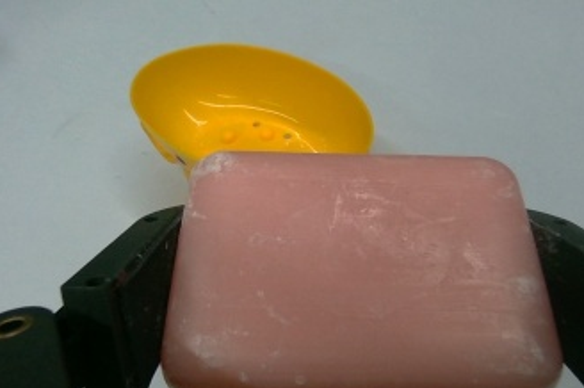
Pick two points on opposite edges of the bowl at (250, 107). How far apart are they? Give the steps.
True size ≈ 10.5 cm
Edges: (137, 114), (355, 90)
Apparent size = √((355 − 137)² + (114 − 90)²) = 219 px
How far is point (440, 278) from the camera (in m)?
0.07
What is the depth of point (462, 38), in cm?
28.2
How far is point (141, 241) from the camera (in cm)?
7.7
